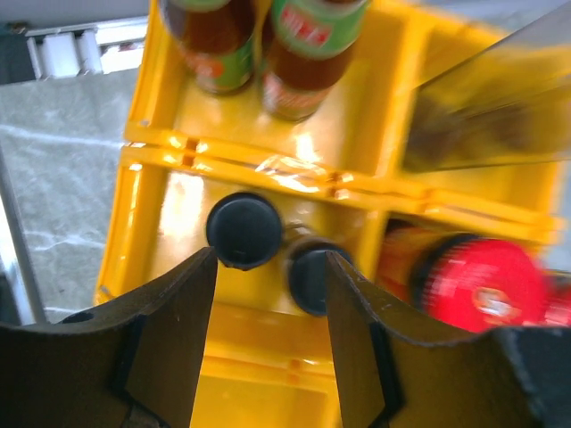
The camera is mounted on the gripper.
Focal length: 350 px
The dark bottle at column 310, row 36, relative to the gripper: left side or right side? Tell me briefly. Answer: The dark bottle at column 310, row 36? right.
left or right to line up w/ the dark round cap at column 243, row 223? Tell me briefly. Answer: Hmm, left.
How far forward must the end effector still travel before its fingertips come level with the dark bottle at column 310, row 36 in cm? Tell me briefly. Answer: About 7.0 cm.
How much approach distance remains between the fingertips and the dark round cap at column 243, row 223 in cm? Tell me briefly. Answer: Estimated 3.2 cm.
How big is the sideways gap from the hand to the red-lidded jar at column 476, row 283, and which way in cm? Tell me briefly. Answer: 10.2 cm to the right, more or less.
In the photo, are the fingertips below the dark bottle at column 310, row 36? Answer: Yes.
